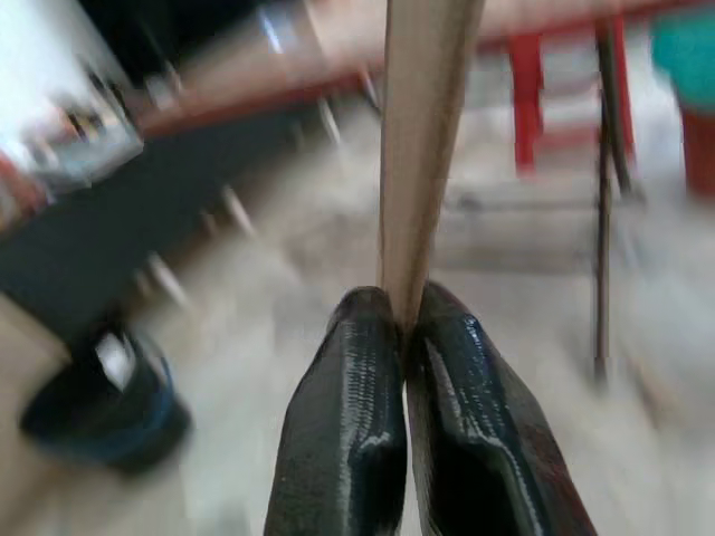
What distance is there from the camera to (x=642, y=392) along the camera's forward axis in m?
0.83

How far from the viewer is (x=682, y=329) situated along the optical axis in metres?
0.88

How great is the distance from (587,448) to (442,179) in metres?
0.92

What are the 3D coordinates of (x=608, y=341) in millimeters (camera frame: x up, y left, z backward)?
(-152, -507, -905)

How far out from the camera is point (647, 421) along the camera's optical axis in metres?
0.81

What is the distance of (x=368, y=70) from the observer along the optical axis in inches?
17.90

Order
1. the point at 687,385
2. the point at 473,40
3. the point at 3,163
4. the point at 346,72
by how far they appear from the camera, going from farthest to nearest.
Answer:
the point at 3,163
the point at 687,385
the point at 346,72
the point at 473,40

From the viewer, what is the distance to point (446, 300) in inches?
3.03

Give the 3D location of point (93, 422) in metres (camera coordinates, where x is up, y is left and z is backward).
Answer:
(-0.309, 0.525, -0.882)

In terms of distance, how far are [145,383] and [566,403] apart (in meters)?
0.86

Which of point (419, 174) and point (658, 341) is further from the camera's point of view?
point (658, 341)

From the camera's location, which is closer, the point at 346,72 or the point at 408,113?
the point at 408,113

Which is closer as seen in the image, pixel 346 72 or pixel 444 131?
pixel 444 131

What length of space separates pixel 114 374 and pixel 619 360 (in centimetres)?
102.5

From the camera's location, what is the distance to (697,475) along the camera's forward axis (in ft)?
2.50

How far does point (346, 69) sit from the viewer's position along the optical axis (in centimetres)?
46.7

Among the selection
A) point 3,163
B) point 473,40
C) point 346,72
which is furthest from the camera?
point 3,163

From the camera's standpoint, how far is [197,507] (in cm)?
93.5

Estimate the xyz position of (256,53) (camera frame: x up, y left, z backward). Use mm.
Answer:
(348, 167, -728)

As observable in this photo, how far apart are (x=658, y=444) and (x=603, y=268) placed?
32.7 cm

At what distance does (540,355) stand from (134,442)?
2.848 ft

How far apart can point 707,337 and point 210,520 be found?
104.2 cm

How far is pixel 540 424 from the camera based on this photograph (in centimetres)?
6.1
